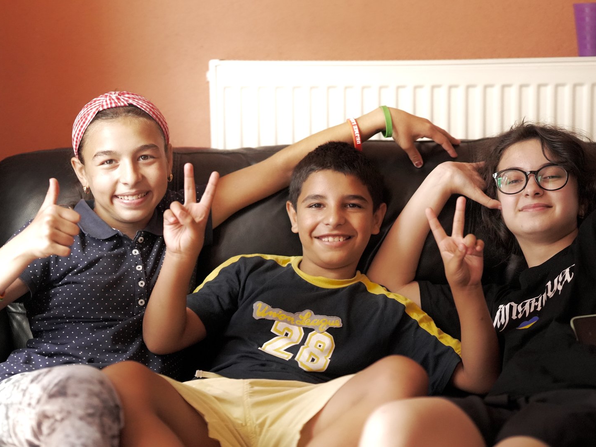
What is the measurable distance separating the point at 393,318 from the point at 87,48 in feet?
5.18

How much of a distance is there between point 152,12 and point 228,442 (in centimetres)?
168

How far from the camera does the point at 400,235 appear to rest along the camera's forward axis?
151 centimetres

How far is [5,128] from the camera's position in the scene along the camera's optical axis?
2388 millimetres

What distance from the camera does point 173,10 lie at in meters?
2.32

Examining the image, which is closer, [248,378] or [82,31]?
[248,378]

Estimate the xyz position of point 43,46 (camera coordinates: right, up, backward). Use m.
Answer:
(-0.89, 0.62, -2.35)

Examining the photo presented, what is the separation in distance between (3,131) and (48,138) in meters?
0.16

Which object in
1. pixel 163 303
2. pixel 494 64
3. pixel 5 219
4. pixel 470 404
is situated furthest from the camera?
pixel 494 64

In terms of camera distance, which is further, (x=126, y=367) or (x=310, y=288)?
(x=310, y=288)

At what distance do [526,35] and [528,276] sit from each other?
47.0 inches

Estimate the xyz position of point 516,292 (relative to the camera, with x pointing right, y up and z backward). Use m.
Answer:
(0.47, -0.15, -1.39)

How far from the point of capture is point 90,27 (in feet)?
7.66

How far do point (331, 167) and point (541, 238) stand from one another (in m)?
0.48

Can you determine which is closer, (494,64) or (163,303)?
(163,303)

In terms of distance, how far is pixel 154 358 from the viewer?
53.5 inches

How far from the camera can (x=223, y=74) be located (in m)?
2.26

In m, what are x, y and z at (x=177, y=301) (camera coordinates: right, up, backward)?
(-0.22, -0.15, -1.25)

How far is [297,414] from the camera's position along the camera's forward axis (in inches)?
44.7

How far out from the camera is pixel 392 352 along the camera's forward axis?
4.43 ft

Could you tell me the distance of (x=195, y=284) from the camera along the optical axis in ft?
5.12

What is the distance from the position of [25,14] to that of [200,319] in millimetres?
1543

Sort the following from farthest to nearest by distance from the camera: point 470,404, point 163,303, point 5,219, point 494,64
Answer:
point 494,64
point 5,219
point 163,303
point 470,404
